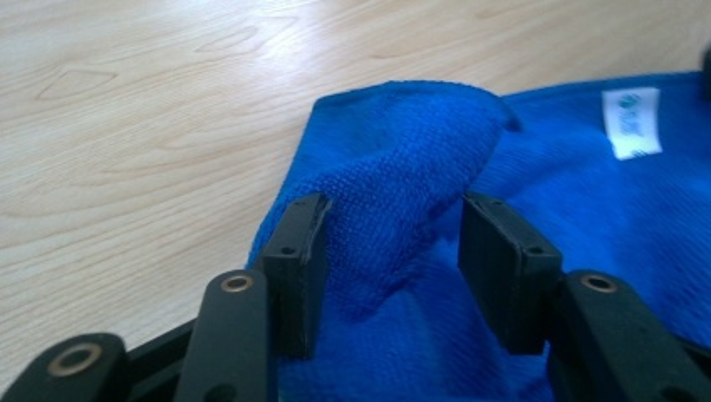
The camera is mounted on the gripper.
quick check: the table seen at 151,108 or the smooth white label seen at 631,123 closer to cam? Tell me briefly.
the table
Let's figure out how wide the smooth white label seen at 631,123 is. Answer in m. Tell me briefly.
Probably around 0.026 metres.
Find the depth of the blue cloth seen at 403,168. Answer in m. Answer in a sentence.
I'd estimate 0.117 metres.
